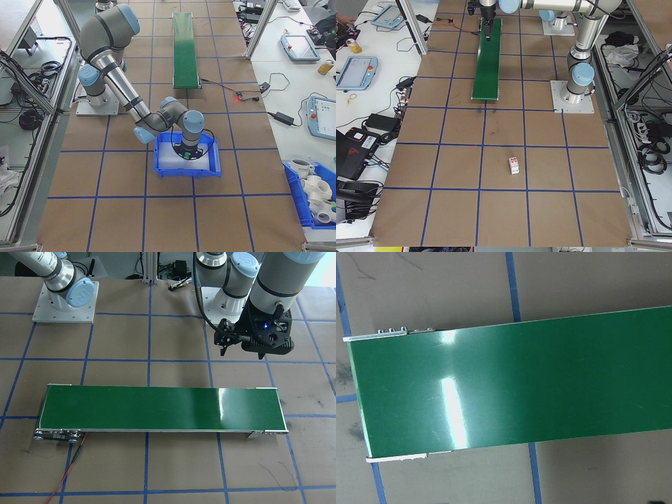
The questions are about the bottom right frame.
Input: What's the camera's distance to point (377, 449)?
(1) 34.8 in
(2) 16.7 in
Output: 2
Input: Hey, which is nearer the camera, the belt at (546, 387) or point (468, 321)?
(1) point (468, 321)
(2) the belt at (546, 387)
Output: 2
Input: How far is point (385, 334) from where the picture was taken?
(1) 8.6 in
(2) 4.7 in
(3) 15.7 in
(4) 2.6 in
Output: 3
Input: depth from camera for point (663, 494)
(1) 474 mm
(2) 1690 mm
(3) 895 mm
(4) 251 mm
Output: 1
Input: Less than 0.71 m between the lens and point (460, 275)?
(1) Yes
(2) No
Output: 1
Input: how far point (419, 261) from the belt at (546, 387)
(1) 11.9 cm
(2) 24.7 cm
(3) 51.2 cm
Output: 2
